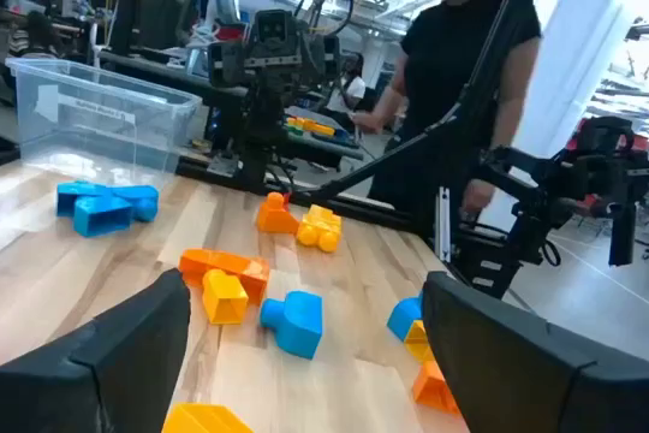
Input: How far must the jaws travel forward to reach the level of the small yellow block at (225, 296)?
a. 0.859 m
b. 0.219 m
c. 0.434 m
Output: b
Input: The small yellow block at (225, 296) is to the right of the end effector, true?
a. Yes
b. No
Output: b
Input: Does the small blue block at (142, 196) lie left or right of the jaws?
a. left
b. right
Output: a
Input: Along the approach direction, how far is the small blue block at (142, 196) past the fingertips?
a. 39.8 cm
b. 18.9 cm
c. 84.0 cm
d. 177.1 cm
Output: a
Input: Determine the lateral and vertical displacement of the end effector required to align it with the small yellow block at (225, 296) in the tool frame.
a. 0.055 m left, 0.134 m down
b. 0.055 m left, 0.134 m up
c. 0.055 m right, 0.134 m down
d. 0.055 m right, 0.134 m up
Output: a
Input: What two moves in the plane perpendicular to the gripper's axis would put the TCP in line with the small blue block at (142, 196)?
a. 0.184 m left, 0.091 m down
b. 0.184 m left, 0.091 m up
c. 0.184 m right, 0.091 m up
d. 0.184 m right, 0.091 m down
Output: a
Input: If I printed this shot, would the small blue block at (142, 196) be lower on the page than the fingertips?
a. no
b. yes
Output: a
